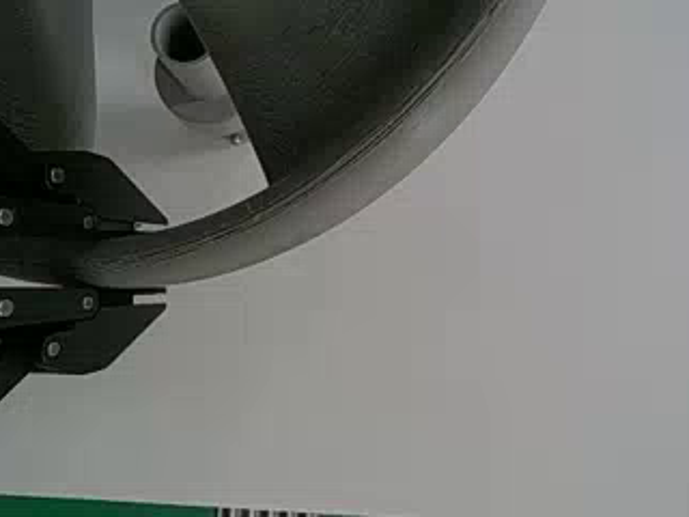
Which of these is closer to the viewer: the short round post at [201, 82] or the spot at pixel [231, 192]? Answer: The short round post at [201, 82].
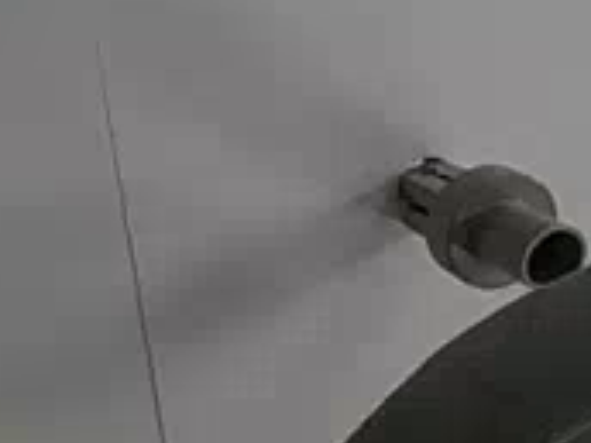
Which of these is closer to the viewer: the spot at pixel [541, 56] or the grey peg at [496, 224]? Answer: The grey peg at [496, 224].
